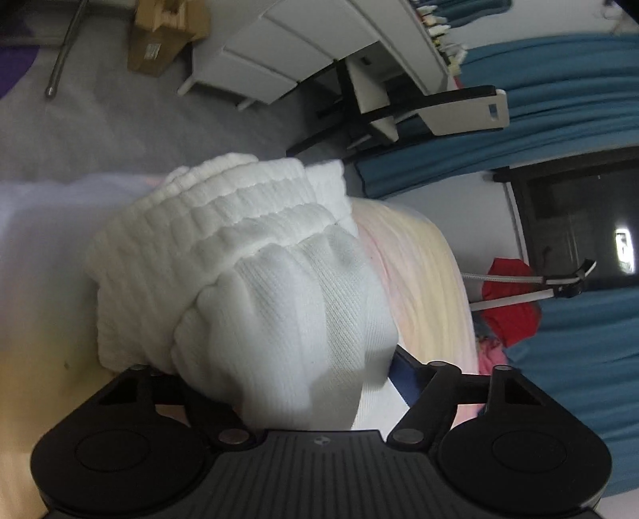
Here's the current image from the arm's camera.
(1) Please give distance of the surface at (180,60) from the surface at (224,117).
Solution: Approximately 34.7 cm
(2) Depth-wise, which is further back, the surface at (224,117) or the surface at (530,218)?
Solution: The surface at (530,218)
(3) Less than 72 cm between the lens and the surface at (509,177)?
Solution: No
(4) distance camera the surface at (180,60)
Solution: Approximately 89.7 cm
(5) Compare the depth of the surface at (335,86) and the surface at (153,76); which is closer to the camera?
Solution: The surface at (153,76)
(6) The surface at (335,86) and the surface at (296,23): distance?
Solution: Approximately 113.5 cm
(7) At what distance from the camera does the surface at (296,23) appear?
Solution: Approximately 65.1 cm
